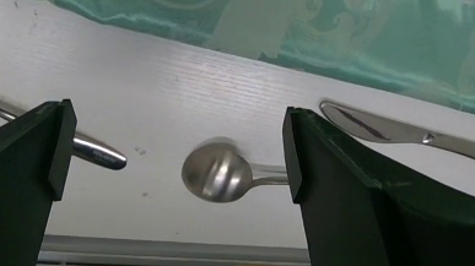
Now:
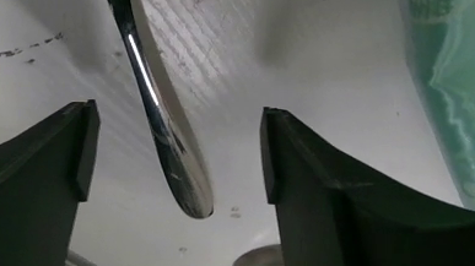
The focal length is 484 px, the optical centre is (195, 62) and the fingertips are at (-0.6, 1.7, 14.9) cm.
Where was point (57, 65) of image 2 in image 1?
out of view
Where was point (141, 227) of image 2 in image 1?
[105, 194]
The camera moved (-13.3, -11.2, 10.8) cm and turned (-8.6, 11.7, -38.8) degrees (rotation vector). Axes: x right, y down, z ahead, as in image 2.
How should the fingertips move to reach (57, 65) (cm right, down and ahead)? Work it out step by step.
Match in image 1: out of view, so can't triangulate
Depth by eye ≈ 15.4 cm
Right of the camera = (x − centre x) × depth / focal length = (57 − 195) × 15.4 / 484 = -4.4 cm
Down from the camera = (y − centre y) × depth / focal length = (65 − 62) × 15.4 / 484 = 0.1 cm
From the fingertips = (right, down, depth) − fingertips = (-4.4, 0.1, 15.4) − (-0.6, 1.7, 14.9) = (-3.8, -1.6, 0.5) cm
Between the fingers? maybe
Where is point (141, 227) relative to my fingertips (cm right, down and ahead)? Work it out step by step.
Match in image 1: (105, 194)
Lens distortion: small
Without the rotation = (105, 194) rotated by (8.6, -11.7, 38.8) degrees = (-37, 8)
Shift in y = 8 − 227 = -219 px
Pixels from centre = 8 − 62 = -54 px
Depth = (focal length × move down − pixels from centre × move ahead) / shift = (484 × (-11.2) − (-54) × 10.8) / (-219) = (-5420.8 − (-583.2)) / (-219) = -4837.6 / (-219) = 22.1 cm
Right of the camera = (x − centre x) × depth / focal length = (141 − 195) × 22.1 / 484 = -2.5 cm
Down from the camera = (y − centre y) × depth / focal length = (227 − 62) × 22.1 / 484 = 7.5 cm
From the fingertips = (right, down, depth) − fingertips = (-2.5, 7.5, 22.1) − (-0.6, 1.7, 14.9) = (-1.9, 5.8, 7.2) cm
Between the fingers? no
